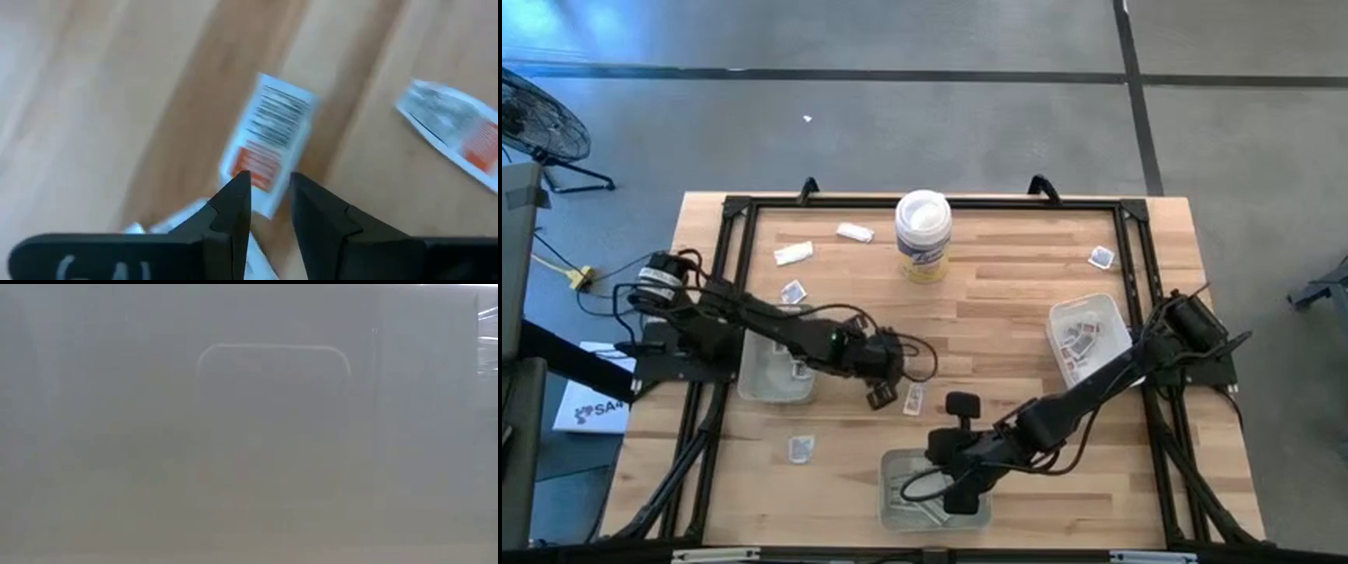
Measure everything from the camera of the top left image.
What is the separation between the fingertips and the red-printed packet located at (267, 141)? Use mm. 23
